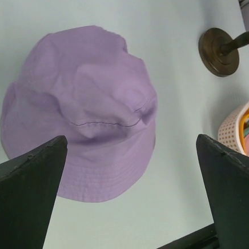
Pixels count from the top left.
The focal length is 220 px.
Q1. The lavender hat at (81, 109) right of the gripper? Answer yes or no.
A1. No

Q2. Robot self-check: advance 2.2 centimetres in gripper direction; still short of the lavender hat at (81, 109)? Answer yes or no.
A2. Yes

